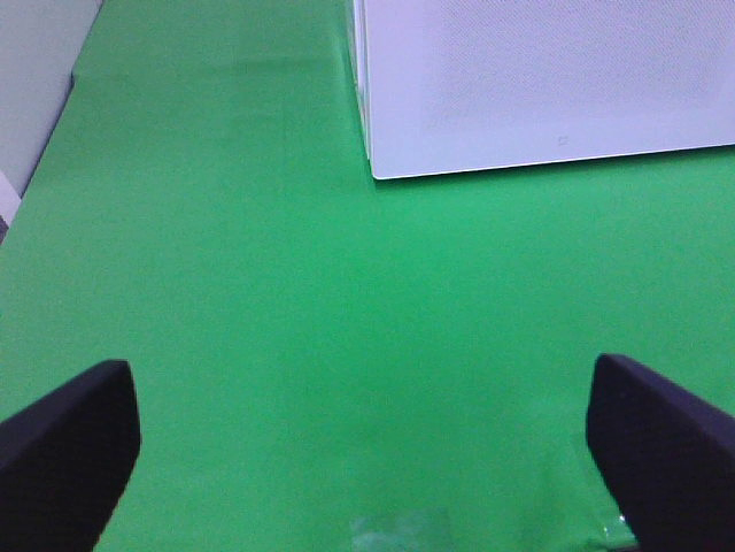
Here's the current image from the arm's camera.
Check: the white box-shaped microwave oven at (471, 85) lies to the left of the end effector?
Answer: no
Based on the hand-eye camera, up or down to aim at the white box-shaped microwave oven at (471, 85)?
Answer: up
